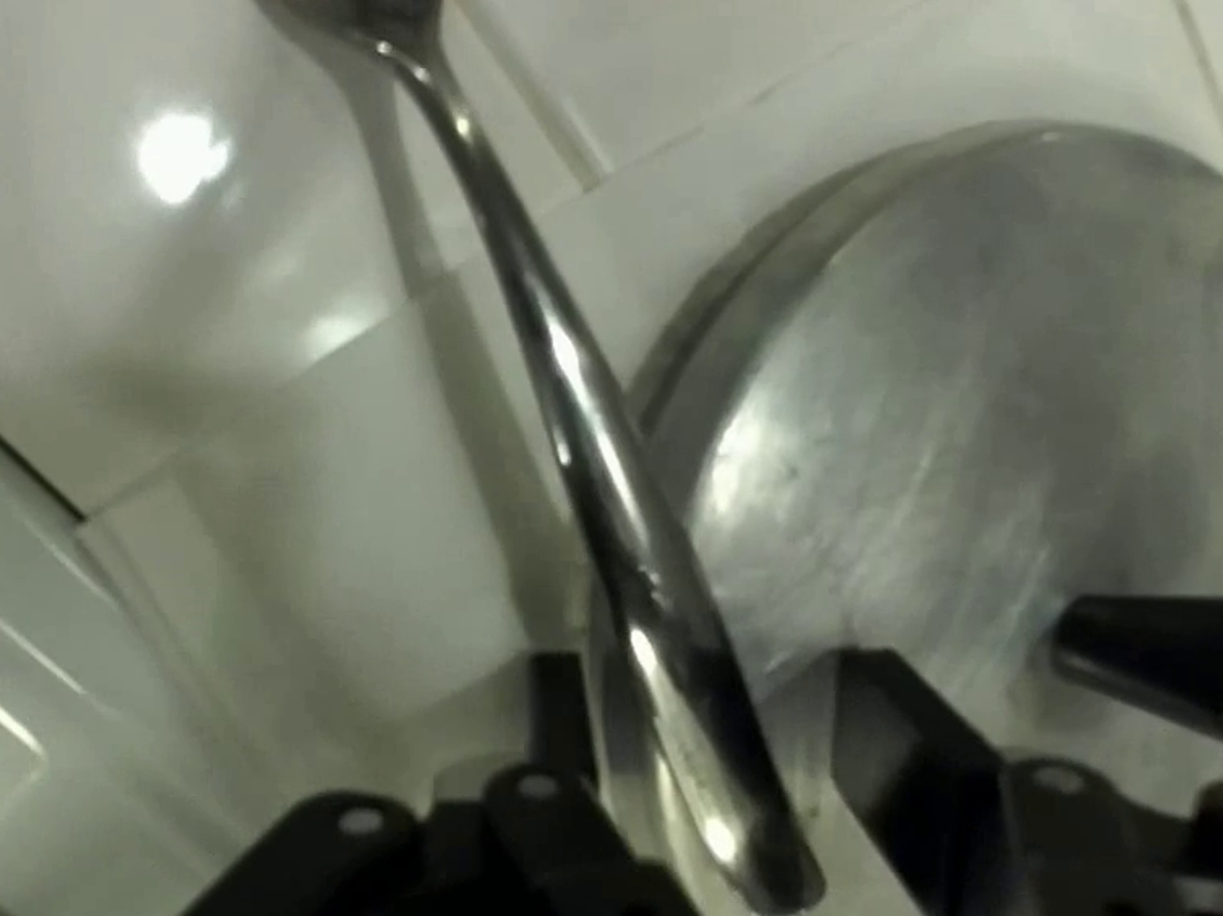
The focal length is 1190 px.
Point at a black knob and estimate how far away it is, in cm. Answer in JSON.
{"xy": [1196, 665], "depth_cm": 16.9}
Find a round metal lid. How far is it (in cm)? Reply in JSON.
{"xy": [967, 394], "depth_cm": 17.2}
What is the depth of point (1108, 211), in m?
0.177
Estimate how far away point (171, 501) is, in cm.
15.0
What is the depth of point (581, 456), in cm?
14.8
